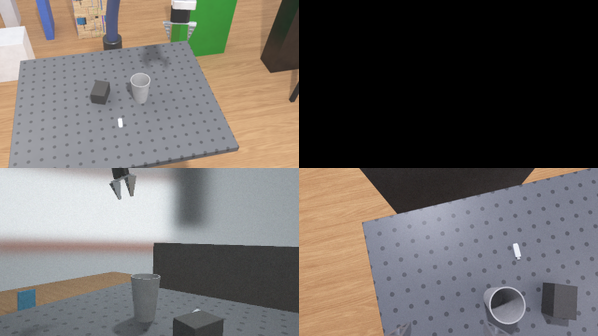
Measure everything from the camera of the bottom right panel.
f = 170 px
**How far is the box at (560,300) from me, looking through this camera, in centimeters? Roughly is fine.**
Approximately 39 cm

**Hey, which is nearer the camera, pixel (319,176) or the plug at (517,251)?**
The plug at (517,251)

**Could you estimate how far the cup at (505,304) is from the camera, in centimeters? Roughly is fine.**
Approximately 41 cm

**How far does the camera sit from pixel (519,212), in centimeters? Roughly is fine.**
Approximately 47 cm

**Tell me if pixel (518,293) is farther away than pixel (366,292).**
No

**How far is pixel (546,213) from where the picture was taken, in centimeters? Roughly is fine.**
Approximately 47 cm

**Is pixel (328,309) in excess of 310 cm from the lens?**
No

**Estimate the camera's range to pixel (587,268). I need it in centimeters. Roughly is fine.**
Approximately 45 cm

